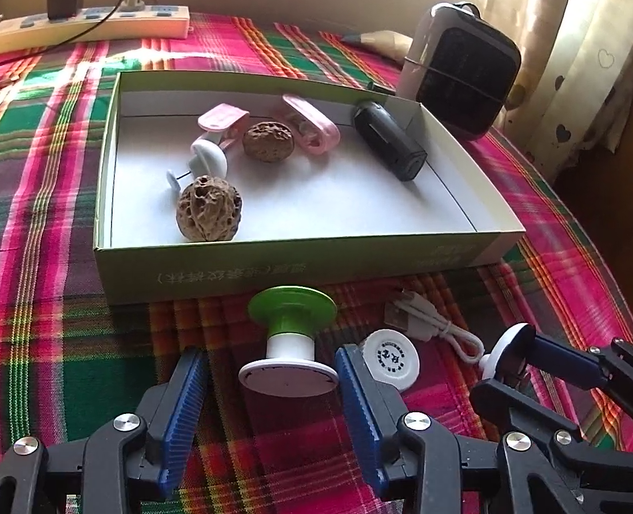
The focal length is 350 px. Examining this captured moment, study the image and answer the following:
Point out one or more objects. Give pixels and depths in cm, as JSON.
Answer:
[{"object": "green-and-white spool", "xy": [291, 333], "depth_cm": 11.8}, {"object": "black cylinder", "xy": [390, 142], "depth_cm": 23.9}, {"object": "shallow green box", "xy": [304, 270], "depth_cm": 14.7}, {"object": "white hook", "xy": [207, 156], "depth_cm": 16.1}]

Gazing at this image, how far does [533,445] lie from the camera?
0.07 metres

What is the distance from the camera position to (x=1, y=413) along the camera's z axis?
0.08 metres

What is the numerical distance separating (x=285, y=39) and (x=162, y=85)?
0.971 ft

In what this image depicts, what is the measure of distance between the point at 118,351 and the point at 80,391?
0.87 inches

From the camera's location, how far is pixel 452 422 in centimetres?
14.4

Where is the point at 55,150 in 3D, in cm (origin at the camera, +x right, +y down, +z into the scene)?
(-15.3, -6.6, 16.1)

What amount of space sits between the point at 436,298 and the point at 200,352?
132mm

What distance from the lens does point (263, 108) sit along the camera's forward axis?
0.23 m

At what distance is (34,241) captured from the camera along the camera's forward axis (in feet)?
0.41

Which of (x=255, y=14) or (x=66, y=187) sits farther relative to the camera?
(x=255, y=14)

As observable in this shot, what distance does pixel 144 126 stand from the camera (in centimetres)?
19.5

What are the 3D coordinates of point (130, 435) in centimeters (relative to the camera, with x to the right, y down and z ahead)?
(-4.2, 4.2, 6.5)

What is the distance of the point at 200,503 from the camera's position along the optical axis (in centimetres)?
9.2

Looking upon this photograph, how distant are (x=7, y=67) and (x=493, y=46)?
18.76 inches

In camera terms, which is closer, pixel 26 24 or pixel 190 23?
pixel 26 24

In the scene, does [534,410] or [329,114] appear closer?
[534,410]

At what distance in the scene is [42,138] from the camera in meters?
0.16
